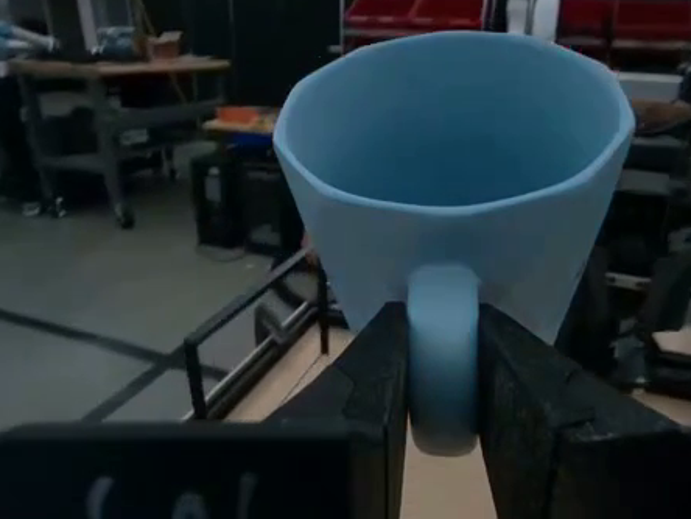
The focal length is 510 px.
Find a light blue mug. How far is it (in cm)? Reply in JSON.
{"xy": [452, 136], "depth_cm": 16.4}
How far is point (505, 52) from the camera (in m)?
0.145
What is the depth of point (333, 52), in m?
4.072
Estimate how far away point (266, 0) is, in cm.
409.6
